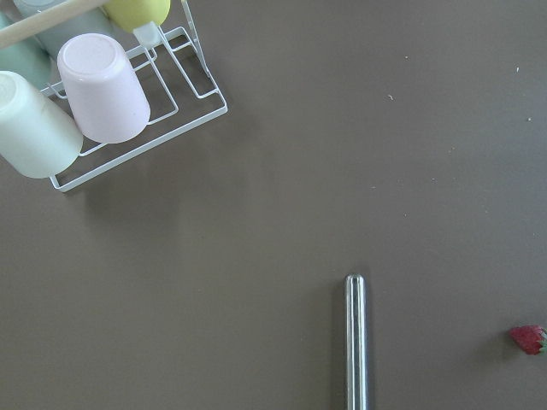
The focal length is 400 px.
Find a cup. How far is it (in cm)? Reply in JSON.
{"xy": [107, 98], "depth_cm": 36.0}
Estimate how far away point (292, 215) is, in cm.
47.3
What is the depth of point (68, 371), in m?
0.43
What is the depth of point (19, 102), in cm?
33.5
